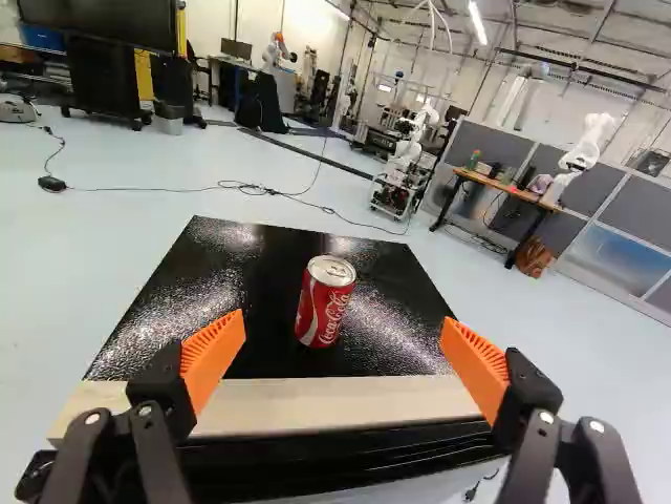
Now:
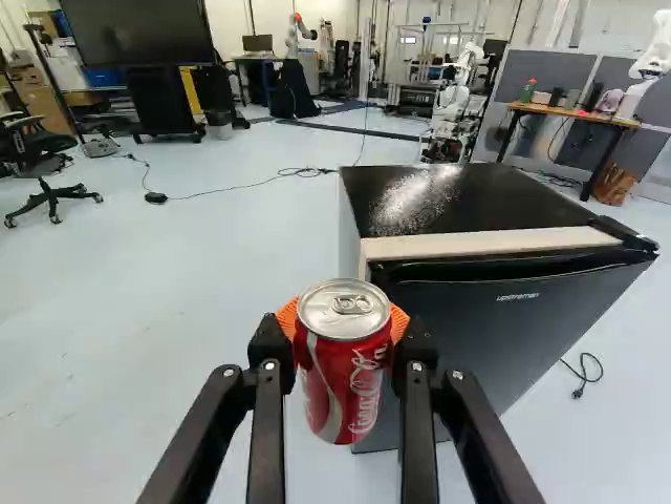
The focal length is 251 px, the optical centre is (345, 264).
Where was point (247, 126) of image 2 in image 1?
[203, 126]
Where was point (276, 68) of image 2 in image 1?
[250, 78]
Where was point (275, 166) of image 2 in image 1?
[217, 175]
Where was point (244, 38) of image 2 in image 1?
[223, 40]
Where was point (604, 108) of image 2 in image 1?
[534, 189]
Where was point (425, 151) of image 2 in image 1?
[376, 193]
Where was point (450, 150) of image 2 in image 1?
[399, 198]
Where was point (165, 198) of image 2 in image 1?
[63, 187]
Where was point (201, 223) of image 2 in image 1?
[96, 225]
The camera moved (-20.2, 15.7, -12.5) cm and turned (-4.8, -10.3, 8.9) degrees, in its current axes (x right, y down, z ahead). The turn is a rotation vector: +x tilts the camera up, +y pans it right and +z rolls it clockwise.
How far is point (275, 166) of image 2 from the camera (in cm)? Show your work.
In image 1: (217, 175)
Lens distortion: small
Without the rotation = (217, 175) rotated by (4.8, 10.3, -8.9) degrees = (254, 175)
Shift in x = 254 - 275 = -21 px
Pixels from centre = 254 - 345 = -91 px
Depth = (focal length * move right - pixels from centre * move ahead) / shift = (251 * (-20.2) - (-91) * (-12.5)) / (-21) = (-5070.2 - 1137.5) / (-21) = -6207.7 / (-21) = 295.6 cm
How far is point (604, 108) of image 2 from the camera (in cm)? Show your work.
In image 1: (534, 189)
Lens distortion: too large to triangulate
Estimated depth ≈ 224.3 cm
